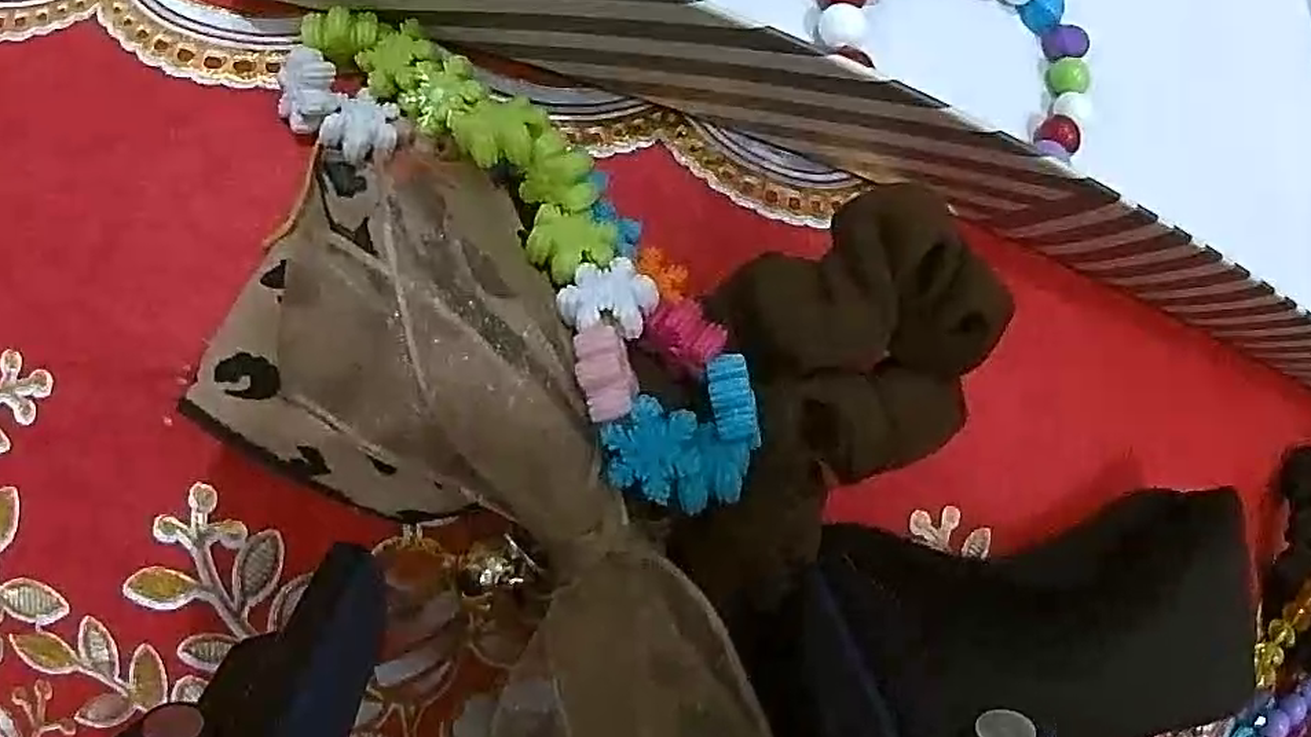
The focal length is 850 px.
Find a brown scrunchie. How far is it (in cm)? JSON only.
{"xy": [870, 330], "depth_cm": 11.2}
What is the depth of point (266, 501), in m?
0.124
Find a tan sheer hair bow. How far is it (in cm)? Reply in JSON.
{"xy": [486, 428], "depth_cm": 10.5}
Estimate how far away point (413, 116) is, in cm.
12.4
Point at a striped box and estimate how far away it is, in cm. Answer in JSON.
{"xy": [594, 14], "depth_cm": 11.4}
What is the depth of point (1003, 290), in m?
0.113
